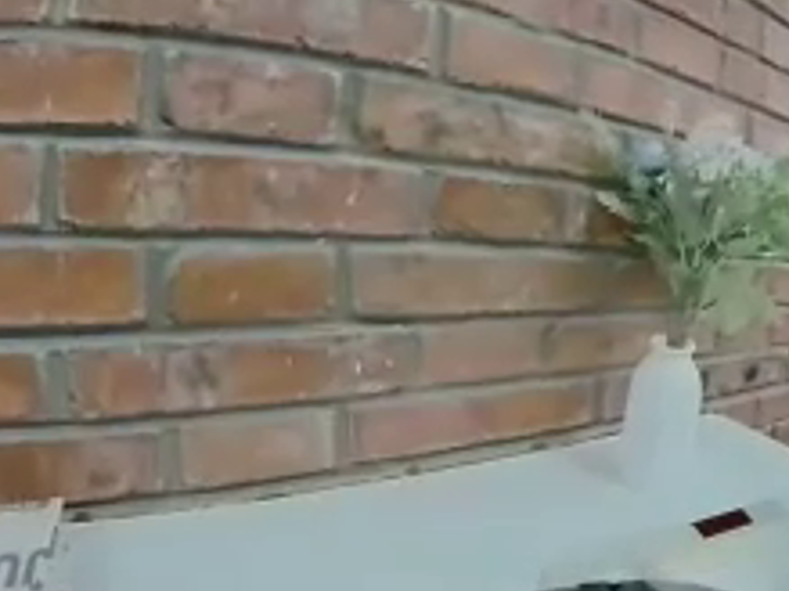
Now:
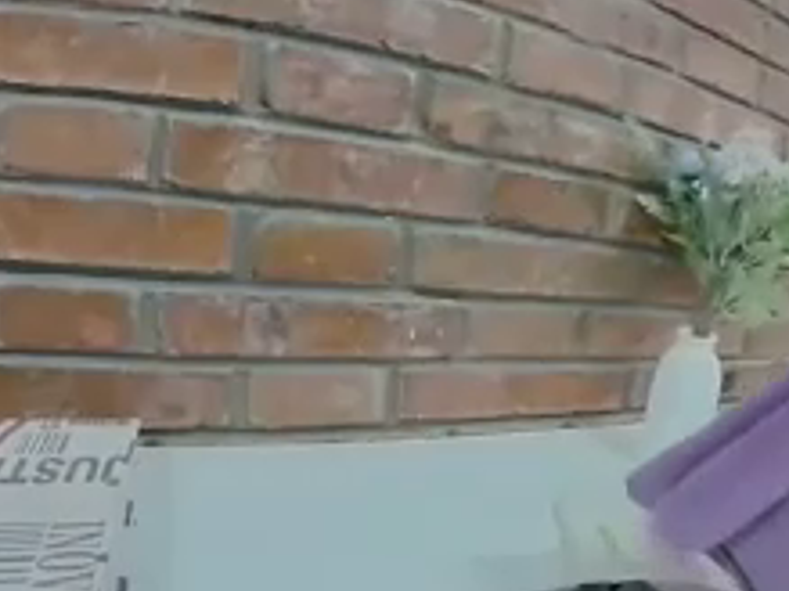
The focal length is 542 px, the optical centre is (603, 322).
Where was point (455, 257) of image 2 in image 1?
[400, 278]
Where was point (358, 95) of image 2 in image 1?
[276, 103]
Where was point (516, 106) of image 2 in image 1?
[459, 103]
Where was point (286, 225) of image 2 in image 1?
[203, 259]
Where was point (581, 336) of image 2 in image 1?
[546, 351]
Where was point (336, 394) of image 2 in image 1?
[279, 443]
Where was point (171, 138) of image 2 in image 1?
[63, 172]
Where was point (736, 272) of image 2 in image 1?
[711, 272]
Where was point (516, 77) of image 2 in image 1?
[457, 70]
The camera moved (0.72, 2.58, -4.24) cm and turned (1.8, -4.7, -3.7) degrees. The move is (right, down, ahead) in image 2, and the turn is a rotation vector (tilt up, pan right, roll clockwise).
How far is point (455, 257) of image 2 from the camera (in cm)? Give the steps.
Same point in image 1: (400, 278)
Lens distortion: small
Without the rotation = (400, 278) rotated by (-1.8, 4.7, 3.7) degrees = (452, 285)
Parallax in y = 285 - 257 = 28 px
Pixels from centre = 285 - 322 = -37 px
Depth = (focal length · move down - pixels from centre · move ahead) / parallax = (542 · 2.58 - (-37) · (-4.24)) / 28 = (1398.36 - 156.88) / 28 = 1241.48 / 28 = 44.3 cm
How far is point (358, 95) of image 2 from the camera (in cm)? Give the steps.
Same point in image 1: (276, 103)
Lens distortion: too large to triangulate
Depth by eye ≈ 36.5 cm
